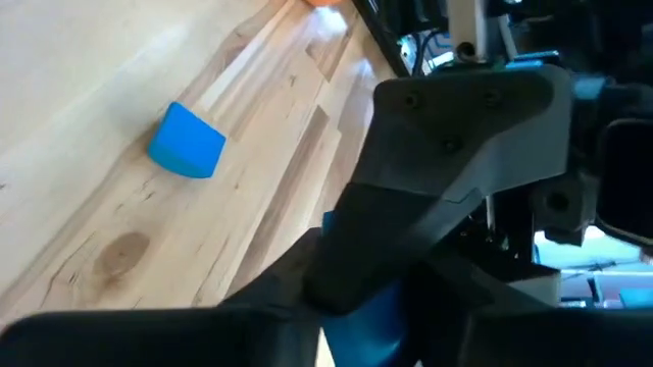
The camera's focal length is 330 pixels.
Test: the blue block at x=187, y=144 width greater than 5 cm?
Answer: no
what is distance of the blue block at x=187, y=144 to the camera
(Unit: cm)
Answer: 18.8 cm
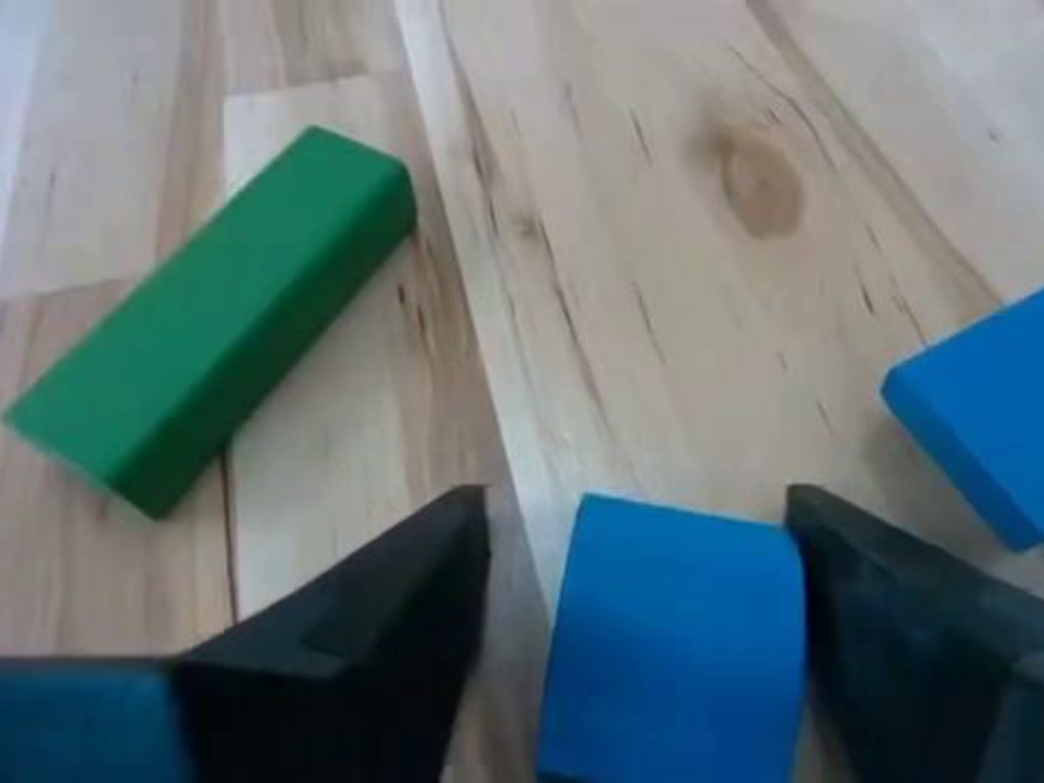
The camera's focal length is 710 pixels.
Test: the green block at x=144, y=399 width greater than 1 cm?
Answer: yes
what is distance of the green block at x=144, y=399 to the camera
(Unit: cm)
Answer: 9.6 cm
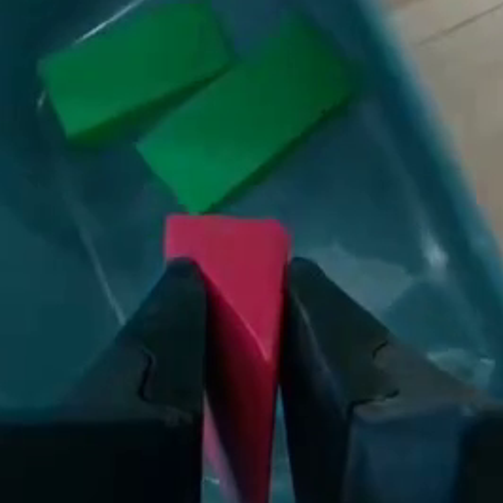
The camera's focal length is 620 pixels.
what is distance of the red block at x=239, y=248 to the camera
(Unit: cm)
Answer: 9.8 cm
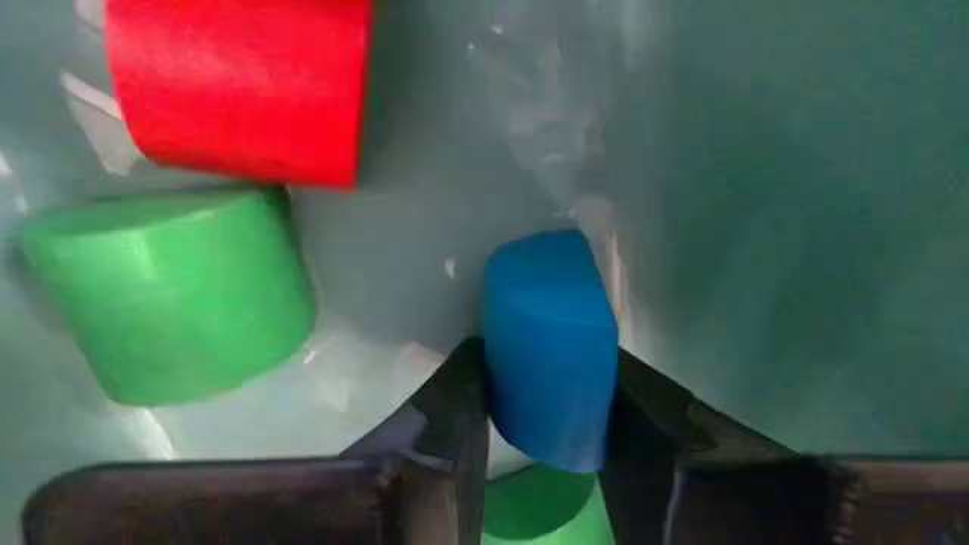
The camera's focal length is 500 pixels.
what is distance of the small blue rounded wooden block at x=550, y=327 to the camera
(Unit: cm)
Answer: 7.7 cm
